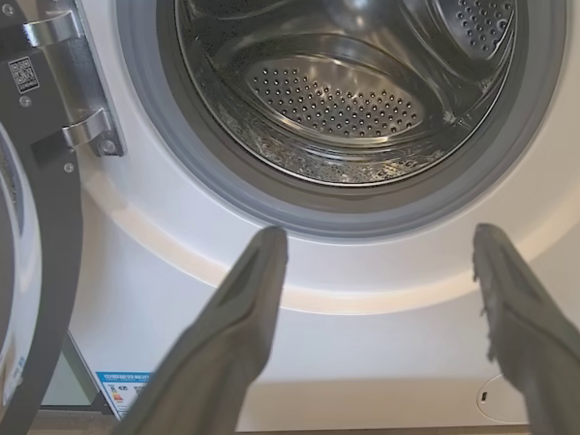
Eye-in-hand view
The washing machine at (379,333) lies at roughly 20 inches from the camera.
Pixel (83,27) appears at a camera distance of 15 inches.
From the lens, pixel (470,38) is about 13 inches away.
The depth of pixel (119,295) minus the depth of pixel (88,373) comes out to -4 inches.
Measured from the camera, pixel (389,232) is 17 inches away.
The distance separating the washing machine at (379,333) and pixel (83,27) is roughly 15 inches.
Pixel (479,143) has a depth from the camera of 15 inches.
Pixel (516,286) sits 3 inches from the camera.
